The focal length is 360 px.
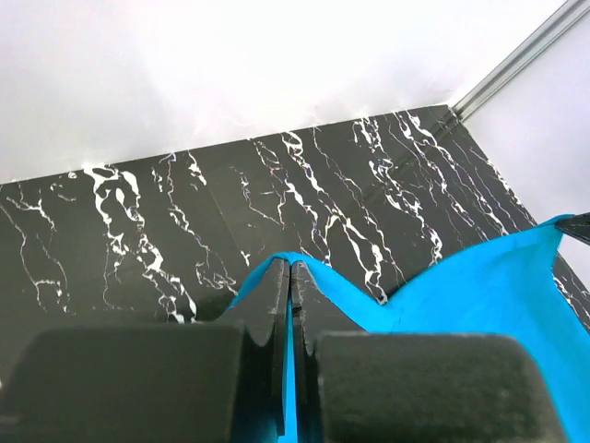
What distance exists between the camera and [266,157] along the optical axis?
417 mm

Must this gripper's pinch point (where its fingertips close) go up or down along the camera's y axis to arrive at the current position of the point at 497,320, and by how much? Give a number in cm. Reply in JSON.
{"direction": "down", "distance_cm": 9.7}

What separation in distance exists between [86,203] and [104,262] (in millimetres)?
57

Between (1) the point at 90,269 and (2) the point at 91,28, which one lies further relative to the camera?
(1) the point at 90,269

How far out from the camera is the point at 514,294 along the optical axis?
452mm

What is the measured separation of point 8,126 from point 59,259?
10.1cm

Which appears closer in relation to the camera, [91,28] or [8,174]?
[91,28]

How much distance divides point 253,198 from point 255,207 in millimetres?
10

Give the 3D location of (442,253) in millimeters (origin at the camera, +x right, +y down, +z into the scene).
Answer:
(191, 37, 467)

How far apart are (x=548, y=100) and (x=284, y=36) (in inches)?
20.87

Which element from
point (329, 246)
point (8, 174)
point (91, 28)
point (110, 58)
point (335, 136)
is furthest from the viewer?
point (335, 136)

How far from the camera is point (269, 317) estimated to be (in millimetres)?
87

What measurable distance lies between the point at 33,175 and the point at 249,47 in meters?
0.208

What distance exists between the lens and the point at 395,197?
478mm

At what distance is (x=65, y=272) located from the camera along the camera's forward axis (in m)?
0.276

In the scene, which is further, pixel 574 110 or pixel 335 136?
pixel 574 110

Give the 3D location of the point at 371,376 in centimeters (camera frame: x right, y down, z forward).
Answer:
(0.7, 1.3, 3.2)

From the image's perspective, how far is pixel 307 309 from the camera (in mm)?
92

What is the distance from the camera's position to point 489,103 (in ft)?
2.204

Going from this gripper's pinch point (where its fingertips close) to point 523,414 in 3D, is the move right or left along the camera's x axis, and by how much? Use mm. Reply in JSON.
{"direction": "right", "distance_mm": 21}

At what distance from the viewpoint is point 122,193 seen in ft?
1.063

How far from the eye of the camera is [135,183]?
0.334 metres

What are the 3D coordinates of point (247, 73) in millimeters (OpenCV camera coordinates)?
(-44, -136, 321)

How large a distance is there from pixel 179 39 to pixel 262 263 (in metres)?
0.200

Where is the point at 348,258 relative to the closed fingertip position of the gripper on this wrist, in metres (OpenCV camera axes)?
(0.060, 0.018, 0.249)

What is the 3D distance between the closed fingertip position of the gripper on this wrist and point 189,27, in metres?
0.199

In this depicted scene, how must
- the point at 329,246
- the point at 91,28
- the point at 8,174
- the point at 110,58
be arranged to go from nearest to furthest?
the point at 91,28 < the point at 110,58 < the point at 8,174 < the point at 329,246
